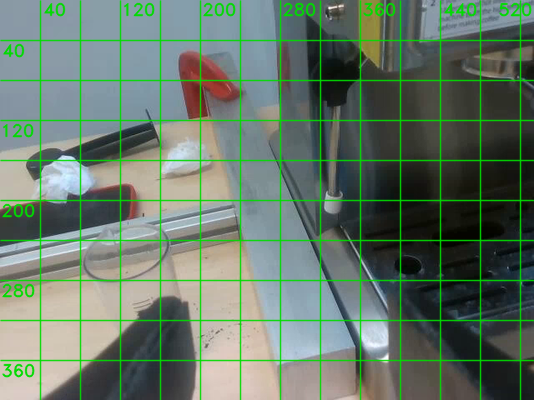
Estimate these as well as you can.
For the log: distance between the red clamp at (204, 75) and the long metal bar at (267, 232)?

0.305 metres

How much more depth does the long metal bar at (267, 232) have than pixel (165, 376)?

0.314 metres

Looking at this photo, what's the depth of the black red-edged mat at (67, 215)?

0.520 metres

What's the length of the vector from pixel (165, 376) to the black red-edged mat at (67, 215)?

0.464 metres

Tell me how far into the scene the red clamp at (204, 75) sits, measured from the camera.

0.637 metres

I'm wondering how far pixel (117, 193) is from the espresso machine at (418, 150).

0.322 metres

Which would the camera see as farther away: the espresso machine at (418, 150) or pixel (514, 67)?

the espresso machine at (418, 150)

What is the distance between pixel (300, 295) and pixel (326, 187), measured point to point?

0.082 metres

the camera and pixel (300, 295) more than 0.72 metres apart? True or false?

false

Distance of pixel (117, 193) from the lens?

0.542 metres

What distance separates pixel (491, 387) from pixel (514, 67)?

0.239 metres

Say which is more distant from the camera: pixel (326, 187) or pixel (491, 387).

pixel (326, 187)

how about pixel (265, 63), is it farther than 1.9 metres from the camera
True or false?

false

